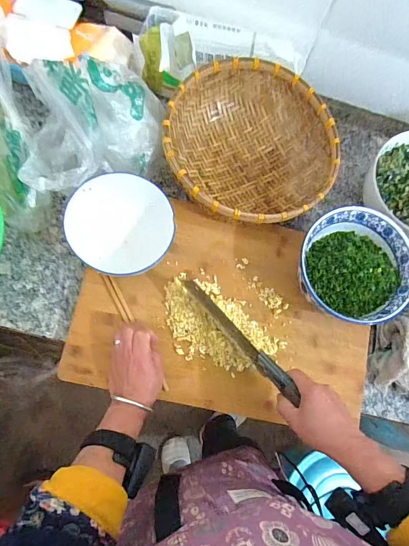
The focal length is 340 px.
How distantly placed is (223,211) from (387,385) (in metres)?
0.390

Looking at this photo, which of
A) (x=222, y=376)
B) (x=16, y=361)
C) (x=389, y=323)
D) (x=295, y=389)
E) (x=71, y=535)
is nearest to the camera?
(x=71, y=535)

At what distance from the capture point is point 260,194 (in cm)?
61.9

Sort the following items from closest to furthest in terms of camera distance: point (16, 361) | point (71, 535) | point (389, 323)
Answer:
point (71, 535)
point (389, 323)
point (16, 361)

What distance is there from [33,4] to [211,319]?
1.880 ft

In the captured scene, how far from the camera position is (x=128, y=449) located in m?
0.383

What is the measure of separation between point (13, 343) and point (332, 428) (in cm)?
111.6

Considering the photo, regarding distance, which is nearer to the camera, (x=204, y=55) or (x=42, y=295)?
(x=42, y=295)

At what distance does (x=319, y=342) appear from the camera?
1.756ft

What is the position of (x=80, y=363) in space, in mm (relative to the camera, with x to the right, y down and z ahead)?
(-183, 136, 483)

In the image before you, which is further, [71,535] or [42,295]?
[42,295]

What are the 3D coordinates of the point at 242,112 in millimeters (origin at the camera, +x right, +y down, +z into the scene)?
(66, -269, 650)

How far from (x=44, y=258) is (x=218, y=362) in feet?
1.044

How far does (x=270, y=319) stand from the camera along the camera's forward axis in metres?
0.536

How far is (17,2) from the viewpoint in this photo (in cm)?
61.6

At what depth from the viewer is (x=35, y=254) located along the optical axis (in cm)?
54.7

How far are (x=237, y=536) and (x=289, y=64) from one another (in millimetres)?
640

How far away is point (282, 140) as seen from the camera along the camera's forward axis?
2.127 ft

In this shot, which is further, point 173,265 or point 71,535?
point 173,265

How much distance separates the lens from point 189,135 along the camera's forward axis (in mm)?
620

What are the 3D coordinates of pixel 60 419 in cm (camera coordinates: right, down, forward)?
(-49.8, 51.0, 110.3)

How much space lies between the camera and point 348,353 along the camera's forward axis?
0.532 m

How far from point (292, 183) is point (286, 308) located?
223 millimetres
